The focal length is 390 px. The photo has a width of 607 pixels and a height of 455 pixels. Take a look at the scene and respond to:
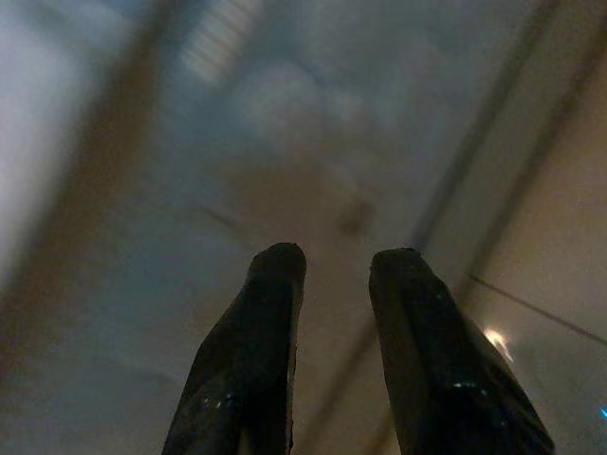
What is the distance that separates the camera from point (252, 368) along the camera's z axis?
60 millimetres

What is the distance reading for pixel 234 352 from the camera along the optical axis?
0.06 m

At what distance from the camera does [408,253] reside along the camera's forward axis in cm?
9.3

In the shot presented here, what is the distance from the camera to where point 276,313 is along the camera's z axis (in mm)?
69

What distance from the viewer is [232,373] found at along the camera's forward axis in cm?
6.0

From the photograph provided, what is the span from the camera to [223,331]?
0.217 feet

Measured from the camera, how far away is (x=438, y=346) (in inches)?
2.48

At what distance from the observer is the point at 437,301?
0.07m

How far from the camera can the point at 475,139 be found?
281mm
